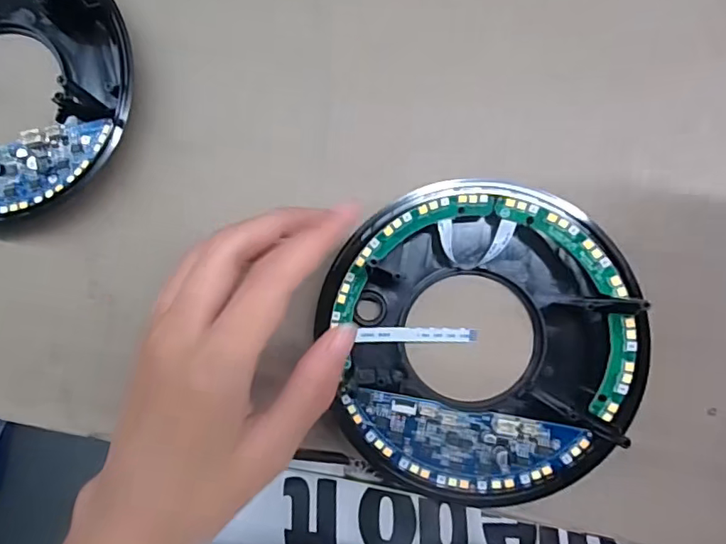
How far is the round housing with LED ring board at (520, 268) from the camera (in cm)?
22.0
